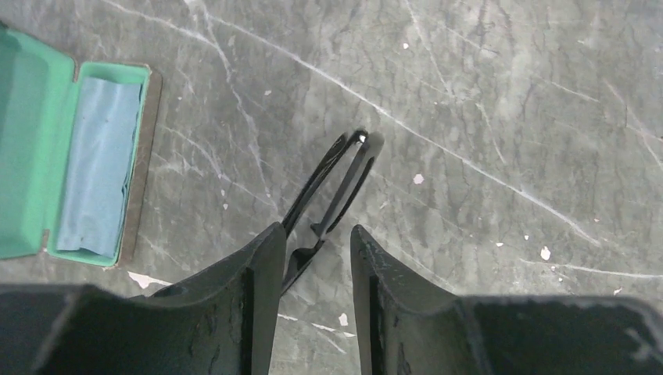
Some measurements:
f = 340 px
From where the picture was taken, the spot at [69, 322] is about 32 mm away.
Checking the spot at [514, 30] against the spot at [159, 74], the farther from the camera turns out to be the spot at [159, 74].
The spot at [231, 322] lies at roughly 71 mm from the camera.
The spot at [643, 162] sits 214 mm from the camera.
